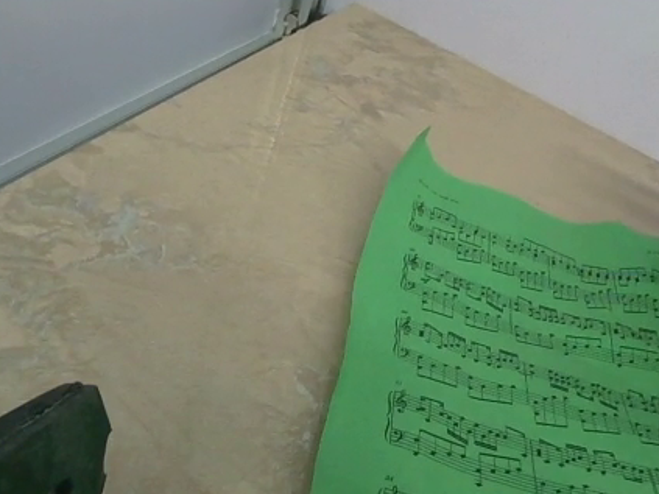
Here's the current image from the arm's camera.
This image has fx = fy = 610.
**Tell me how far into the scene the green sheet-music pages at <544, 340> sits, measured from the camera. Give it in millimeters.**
291 mm or so.

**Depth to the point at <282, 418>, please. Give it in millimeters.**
Close to 227 mm.

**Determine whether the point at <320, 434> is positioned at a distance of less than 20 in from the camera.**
Yep

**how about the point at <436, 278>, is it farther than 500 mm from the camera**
Nope

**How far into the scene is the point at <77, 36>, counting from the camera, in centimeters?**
The depth is 32.4 cm.

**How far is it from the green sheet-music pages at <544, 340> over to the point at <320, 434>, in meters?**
They're about 0.127 m apart.

